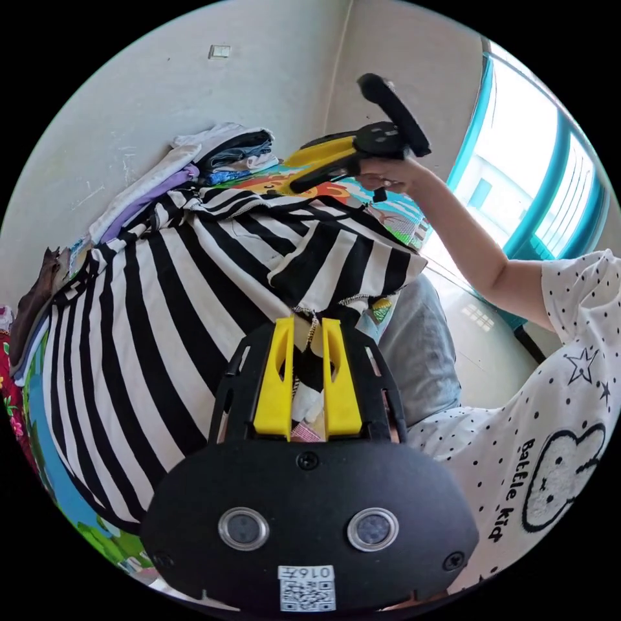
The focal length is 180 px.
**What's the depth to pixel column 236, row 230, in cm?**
approximately 39.1 cm

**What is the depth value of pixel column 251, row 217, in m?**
approximately 0.431 m

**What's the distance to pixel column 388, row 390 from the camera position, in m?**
approximately 0.073 m

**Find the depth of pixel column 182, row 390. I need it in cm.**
approximately 19.9 cm

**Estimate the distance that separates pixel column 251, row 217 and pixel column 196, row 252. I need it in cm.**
approximately 17.9 cm

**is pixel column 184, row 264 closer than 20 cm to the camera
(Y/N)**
N

